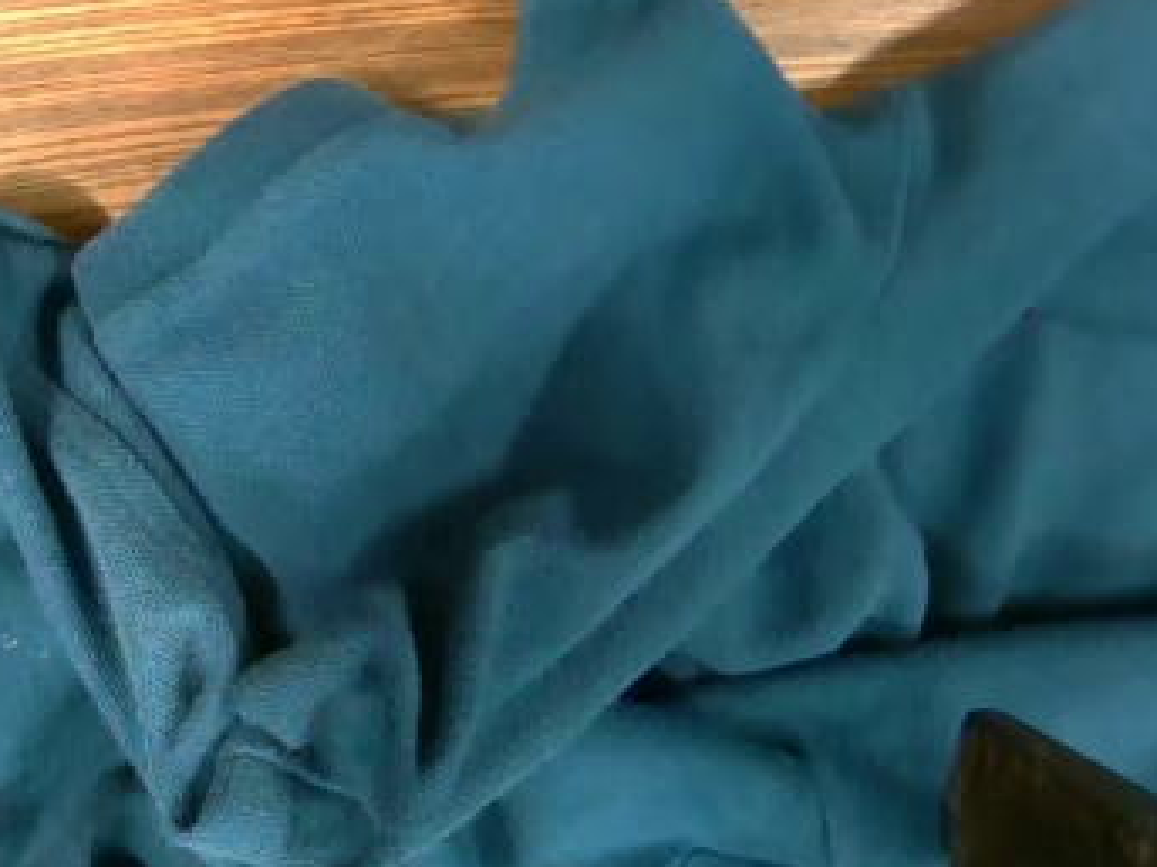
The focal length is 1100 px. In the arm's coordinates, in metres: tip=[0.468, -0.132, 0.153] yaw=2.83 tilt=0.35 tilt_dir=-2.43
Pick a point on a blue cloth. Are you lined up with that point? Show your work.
Blue cloth: at (426, 544)
Spot straight below the gripper: (308, 474)
Error right in the image ≈ 0.023 m
Error up in the image ≈ -0.015 m
Image right, in the arm's axes = (cos(yaw), sin(yaw)) = (cos(2.83), sin(2.83)) = (-0.952, 0.307)
Image up, in the arm's axes = (-sin(yaw), cos(yaw)) = (-0.307, -0.952)
Move = error right × image right + error up × image up = 0.023 × (-0.952, 0.307) + (-0.015) × (-0.307, -0.952) = (-0.017, 0.021) m
New position = tip + move = (0.468, -0.132) + (-0.017, 0.021) = (0.451, -0.111) m
Distance to move = √((-0.017)² + 0.021²) = 0.027 m
Lined up (within 0.02 m)? 0.027 ≥ 0.02, so no
